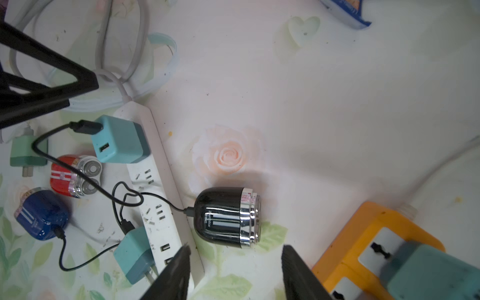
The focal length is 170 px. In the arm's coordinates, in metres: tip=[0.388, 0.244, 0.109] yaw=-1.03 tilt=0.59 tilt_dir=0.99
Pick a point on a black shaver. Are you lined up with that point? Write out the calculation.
Black shaver: pixel (223, 217)
Going straight down, the gripper lands at: (256, 218)
Error right in the image ≈ -0.033 m
Error up in the image ≈ 0.000 m
Image right, in the arm's axes = (cos(yaw), sin(yaw)) = (cos(-1.03), sin(-1.03)) = (0.515, -0.857)
Image up, in the arm's axes = (-sin(yaw), cos(yaw)) = (0.857, 0.515)
Move = error right * image right + error up * image up = -0.033 * (0.515, -0.857) + 0.000 * (0.857, 0.515) = (-0.017, 0.028) m
Target = tip + move = (0.388, 0.244) + (-0.017, 0.028) = (0.371, 0.272) m
Distance to move = sqrt((-0.017)^2 + 0.028^2) = 0.033 m
Lined up (within 0.02 m)? 0.033 >= 0.02, so no
